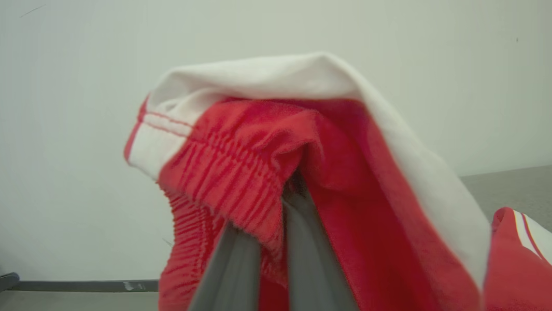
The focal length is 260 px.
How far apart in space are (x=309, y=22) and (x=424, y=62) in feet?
0.71

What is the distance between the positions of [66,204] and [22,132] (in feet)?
0.71

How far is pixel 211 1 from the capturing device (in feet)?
1.48

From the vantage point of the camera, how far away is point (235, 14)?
0.46 metres

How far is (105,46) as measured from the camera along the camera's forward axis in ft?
1.62

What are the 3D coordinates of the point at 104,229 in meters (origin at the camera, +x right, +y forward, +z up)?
(-0.483, 0.701, -0.209)

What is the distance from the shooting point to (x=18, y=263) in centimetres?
79.9

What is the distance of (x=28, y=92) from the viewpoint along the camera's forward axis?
547mm

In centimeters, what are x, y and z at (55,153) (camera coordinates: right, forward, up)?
(-55.2, 61.1, 0.4)

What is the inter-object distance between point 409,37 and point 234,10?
311 millimetres

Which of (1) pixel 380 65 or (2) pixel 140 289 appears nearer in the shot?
(1) pixel 380 65

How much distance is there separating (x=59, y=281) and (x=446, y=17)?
1.26 meters

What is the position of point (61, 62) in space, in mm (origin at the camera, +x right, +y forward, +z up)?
(-455, 512, 198)

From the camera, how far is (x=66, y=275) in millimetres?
796

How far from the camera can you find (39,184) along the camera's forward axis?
65.4cm

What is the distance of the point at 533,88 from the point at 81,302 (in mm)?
1262

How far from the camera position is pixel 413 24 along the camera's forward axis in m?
0.45

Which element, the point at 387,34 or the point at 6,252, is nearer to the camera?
the point at 387,34

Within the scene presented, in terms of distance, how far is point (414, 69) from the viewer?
0.47 m

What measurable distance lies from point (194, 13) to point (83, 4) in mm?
221

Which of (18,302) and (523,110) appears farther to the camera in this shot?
(18,302)
